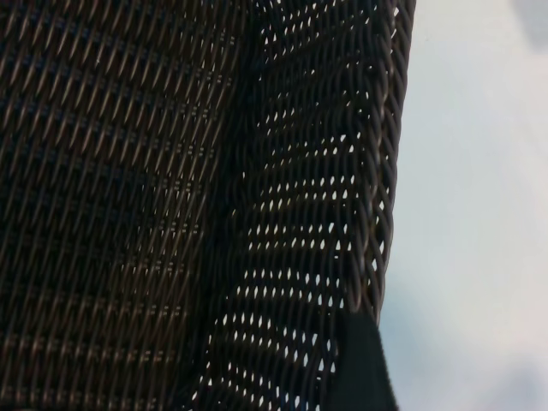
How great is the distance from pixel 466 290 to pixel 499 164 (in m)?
0.087

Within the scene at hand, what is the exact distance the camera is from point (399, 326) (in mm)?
267

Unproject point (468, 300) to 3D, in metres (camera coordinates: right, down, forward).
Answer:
(0.122, 0.068, 0.286)

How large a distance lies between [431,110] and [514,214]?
95mm

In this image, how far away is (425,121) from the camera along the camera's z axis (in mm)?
277

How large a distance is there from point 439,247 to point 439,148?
0.062 metres

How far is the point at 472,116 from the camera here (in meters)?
0.290

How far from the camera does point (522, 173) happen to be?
1.004 ft

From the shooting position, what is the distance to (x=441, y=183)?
280mm

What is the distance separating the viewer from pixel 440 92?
0.924 feet

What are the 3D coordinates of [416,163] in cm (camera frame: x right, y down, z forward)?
(8.5, -1.9, 27.4)

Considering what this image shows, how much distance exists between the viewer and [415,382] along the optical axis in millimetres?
268

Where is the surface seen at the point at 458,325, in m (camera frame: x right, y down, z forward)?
(0.114, 0.084, 0.283)

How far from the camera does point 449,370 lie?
0.913ft

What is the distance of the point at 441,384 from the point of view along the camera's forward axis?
0.275 metres

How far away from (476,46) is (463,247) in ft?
0.433

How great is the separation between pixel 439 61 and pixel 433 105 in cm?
2.9

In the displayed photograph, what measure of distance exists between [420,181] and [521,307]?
4.64 inches
